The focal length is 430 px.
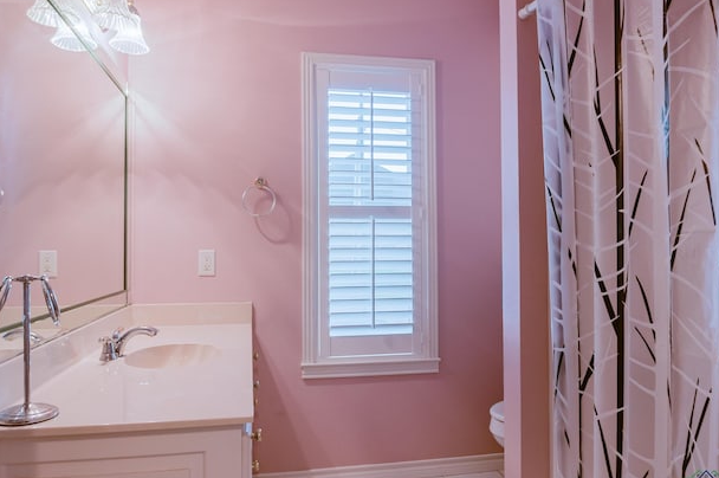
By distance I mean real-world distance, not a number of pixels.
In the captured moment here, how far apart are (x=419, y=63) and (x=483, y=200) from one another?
82cm

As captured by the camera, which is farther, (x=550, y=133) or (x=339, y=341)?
(x=339, y=341)

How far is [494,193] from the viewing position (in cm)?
242

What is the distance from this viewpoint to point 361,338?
7.33ft

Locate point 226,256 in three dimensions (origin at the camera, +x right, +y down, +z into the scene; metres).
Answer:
(-0.67, 0.09, 2.14)

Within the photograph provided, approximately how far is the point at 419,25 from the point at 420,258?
1.27 meters

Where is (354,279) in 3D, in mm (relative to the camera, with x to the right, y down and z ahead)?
(-28, 211, 2226)

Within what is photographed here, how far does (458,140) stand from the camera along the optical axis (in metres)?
2.37

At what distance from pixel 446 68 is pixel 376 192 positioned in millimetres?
802

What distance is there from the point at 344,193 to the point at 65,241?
1240 millimetres

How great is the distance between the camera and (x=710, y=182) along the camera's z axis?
954 mm

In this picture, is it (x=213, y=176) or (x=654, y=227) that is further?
(x=213, y=176)

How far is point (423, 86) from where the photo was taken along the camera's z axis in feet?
7.63

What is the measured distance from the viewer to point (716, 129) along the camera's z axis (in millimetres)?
912

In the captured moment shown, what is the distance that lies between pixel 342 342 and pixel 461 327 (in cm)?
67

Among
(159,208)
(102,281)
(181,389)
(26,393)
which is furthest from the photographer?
(159,208)

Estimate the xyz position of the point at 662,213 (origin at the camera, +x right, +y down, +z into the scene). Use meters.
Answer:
(0.71, -0.06, 1.01)

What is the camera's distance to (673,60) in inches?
39.5

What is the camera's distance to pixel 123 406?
1027mm

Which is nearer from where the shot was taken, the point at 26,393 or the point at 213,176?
the point at 26,393

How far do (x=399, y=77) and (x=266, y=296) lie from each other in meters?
1.35

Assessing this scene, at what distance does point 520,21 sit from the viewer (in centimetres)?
134

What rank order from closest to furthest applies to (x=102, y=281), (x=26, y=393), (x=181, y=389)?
(x=26, y=393), (x=181, y=389), (x=102, y=281)
